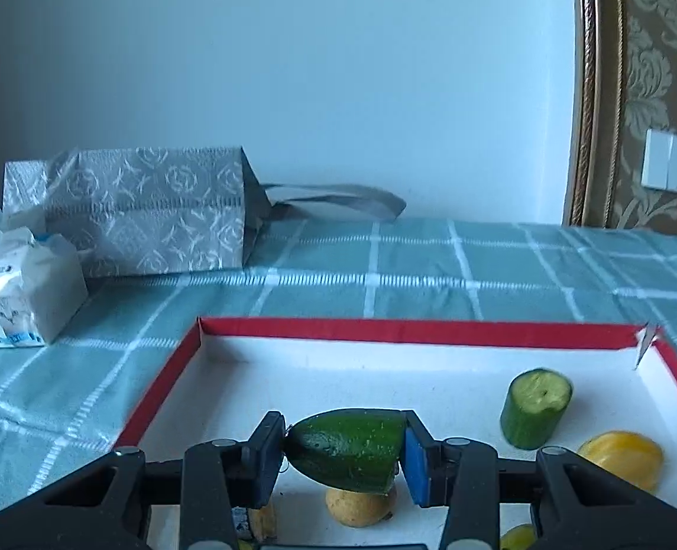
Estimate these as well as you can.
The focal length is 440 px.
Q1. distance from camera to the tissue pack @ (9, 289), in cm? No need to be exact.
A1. The distance from the camera to the tissue pack @ (9, 289) is 28 centimeters.

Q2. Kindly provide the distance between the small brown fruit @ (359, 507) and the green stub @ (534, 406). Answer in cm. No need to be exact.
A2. The Euclidean distance from the small brown fruit @ (359, 507) to the green stub @ (534, 406) measures 10 centimeters.

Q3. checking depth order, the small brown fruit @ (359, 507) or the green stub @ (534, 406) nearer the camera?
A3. Looking at the small brown fruit @ (359, 507) and the green stub @ (534, 406), the camera sits closer to the small brown fruit.

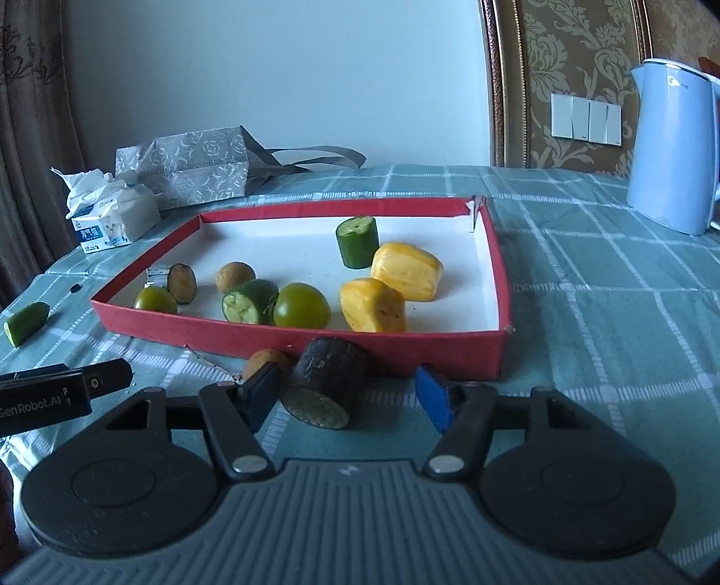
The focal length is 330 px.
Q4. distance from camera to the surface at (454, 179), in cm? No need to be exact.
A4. The distance from the camera to the surface at (454, 179) is 47 centimeters.

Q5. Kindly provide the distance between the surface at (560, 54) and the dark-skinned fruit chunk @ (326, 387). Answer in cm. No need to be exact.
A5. The Euclidean distance from the surface at (560, 54) to the dark-skinned fruit chunk @ (326, 387) measures 71 centimeters.

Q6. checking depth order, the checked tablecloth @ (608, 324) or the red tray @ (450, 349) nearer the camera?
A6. Looking at the checked tablecloth @ (608, 324) and the red tray @ (450, 349), the camera sits closer to the red tray.

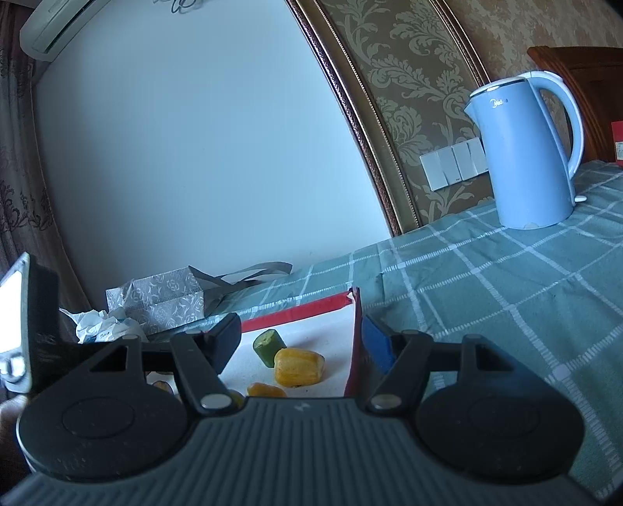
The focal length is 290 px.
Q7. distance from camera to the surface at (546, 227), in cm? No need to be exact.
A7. The distance from the camera to the surface at (546, 227) is 32 centimeters.

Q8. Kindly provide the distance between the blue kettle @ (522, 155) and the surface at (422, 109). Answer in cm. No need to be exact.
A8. The Euclidean distance from the blue kettle @ (522, 155) to the surface at (422, 109) measures 34 centimeters.

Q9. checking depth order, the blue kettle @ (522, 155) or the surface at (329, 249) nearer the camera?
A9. Looking at the blue kettle @ (522, 155) and the surface at (329, 249), the camera sits closer to the blue kettle @ (522, 155).

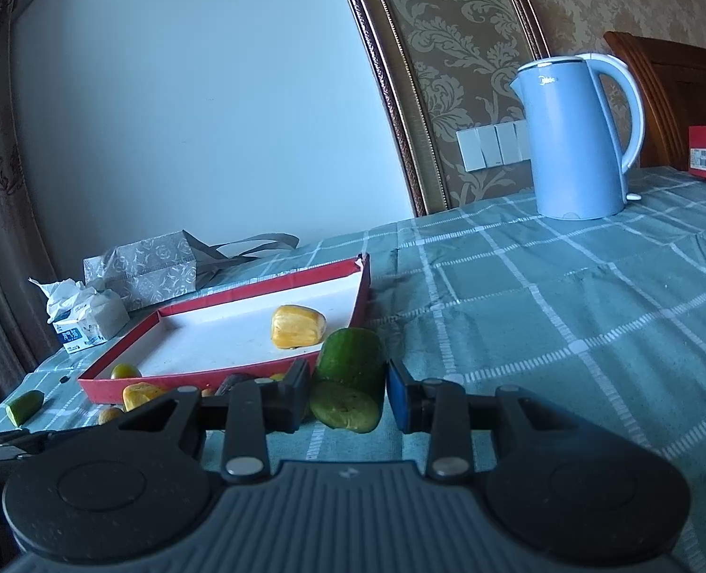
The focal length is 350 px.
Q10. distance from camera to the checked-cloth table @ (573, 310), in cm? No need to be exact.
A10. The distance from the camera to the checked-cloth table @ (573, 310) is 24 centimeters.

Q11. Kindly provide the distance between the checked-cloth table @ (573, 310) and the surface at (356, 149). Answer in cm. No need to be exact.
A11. The Euclidean distance from the checked-cloth table @ (573, 310) to the surface at (356, 149) measures 64 centimeters.

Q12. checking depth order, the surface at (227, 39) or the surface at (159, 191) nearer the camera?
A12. Looking at the surface at (227, 39) and the surface at (159, 191), the camera sits closer to the surface at (227, 39).

